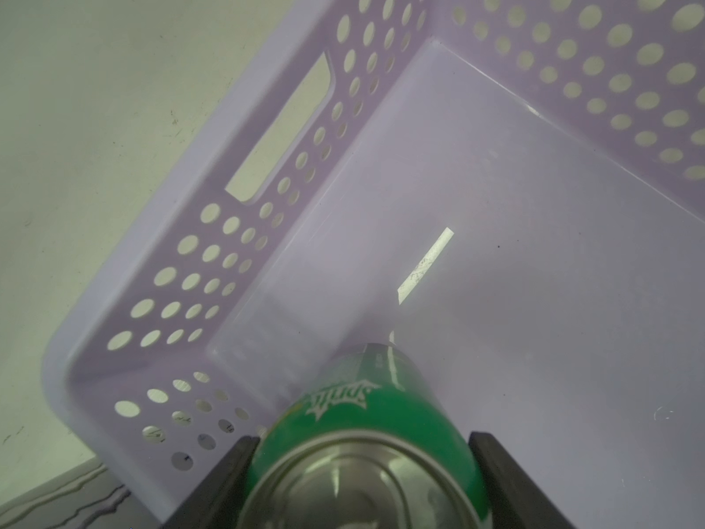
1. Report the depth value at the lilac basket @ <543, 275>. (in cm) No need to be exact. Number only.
17
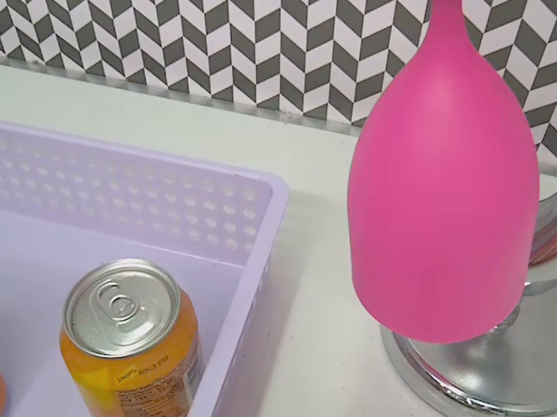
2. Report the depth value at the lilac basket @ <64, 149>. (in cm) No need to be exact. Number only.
38
